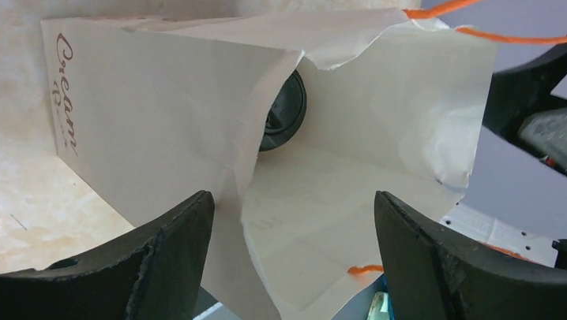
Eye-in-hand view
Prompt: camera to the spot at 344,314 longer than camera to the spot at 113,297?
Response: Yes.

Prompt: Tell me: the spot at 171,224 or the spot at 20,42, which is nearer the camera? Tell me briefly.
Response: The spot at 171,224.

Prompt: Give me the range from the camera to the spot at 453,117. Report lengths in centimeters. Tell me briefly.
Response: Depth: 27.6 cm.

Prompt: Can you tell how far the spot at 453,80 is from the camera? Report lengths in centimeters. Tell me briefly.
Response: About 26.7 cm from the camera.

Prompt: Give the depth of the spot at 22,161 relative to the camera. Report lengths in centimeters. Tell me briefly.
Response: The spot at 22,161 sits about 28.0 cm away.

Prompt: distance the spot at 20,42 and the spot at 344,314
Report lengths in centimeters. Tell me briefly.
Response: That's roughly 79.0 cm.

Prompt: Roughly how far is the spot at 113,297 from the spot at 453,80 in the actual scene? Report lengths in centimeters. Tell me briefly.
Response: It's about 27.8 cm.

